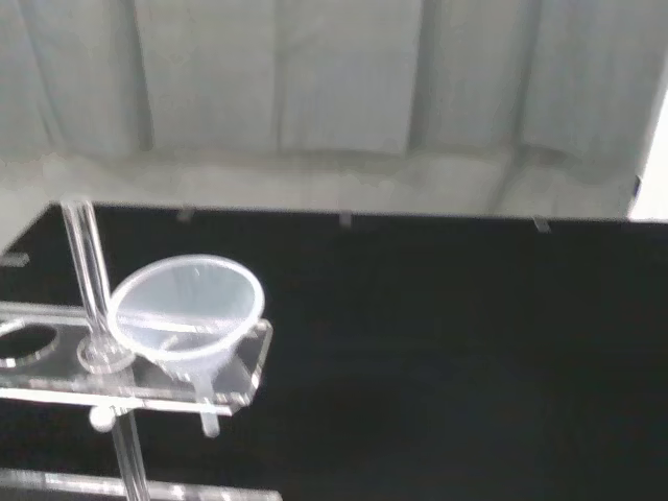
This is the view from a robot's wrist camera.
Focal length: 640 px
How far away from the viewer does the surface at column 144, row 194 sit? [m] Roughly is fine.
1.25 m
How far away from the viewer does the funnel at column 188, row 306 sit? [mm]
410 mm
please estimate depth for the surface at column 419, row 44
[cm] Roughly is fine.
111 cm
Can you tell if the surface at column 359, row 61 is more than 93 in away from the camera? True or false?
false
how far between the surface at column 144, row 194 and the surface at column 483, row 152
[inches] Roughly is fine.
26 in
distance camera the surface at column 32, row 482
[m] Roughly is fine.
0.55 m
